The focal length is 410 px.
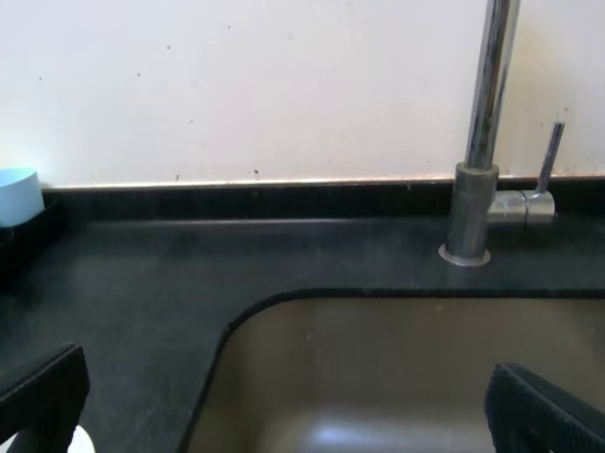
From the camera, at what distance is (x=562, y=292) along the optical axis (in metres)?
0.37

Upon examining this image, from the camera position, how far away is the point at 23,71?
18.13 inches

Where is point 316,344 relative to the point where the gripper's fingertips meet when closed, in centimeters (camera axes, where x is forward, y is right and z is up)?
(30.6, 1.7, -8.0)

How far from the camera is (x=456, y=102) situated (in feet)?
1.49

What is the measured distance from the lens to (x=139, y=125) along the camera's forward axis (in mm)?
483

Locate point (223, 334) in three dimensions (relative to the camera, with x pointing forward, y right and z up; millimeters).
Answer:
(337, -65, -89)

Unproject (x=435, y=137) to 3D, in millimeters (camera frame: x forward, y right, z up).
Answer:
(473, 150, 100)

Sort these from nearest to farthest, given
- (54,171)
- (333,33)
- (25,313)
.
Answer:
1. (25,313)
2. (333,33)
3. (54,171)

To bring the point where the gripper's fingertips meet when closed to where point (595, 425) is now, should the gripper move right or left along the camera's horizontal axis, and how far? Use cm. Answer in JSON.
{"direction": "right", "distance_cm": 5.2}

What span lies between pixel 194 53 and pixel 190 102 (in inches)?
2.09

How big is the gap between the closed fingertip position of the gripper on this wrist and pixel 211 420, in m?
0.22

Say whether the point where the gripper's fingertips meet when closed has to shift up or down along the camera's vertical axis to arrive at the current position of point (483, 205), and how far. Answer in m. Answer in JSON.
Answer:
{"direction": "up", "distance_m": 0.054}

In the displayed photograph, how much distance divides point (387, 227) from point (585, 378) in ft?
0.79

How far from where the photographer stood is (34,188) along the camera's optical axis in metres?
0.47

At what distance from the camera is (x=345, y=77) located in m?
0.45

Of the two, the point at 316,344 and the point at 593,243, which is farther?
the point at 593,243

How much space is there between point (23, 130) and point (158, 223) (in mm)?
198

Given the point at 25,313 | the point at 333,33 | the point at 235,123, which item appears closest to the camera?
the point at 25,313

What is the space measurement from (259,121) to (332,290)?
0.705 ft

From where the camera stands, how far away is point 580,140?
0.47 m

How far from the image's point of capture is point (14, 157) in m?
0.51

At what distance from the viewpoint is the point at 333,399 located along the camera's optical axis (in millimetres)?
433

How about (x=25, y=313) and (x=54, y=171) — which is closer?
(x=25, y=313)

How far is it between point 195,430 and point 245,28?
380mm

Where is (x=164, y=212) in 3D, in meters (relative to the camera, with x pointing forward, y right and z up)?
(0.520, -0.176, 0.018)

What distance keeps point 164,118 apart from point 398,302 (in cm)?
33.2

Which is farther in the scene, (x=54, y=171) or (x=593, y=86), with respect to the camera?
(x=54, y=171)
